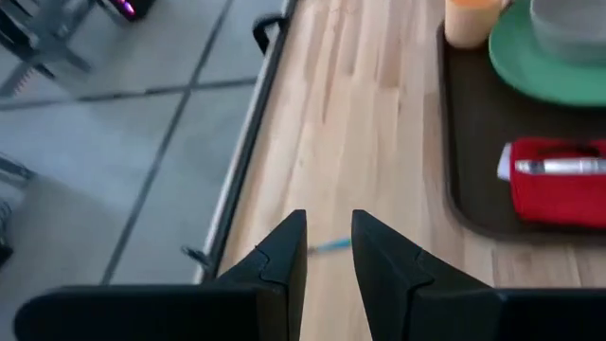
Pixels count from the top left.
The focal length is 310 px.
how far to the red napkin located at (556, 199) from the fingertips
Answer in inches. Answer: 16.6
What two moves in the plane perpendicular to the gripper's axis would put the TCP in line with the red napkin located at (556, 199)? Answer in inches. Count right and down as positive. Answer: 12.3, 4.3
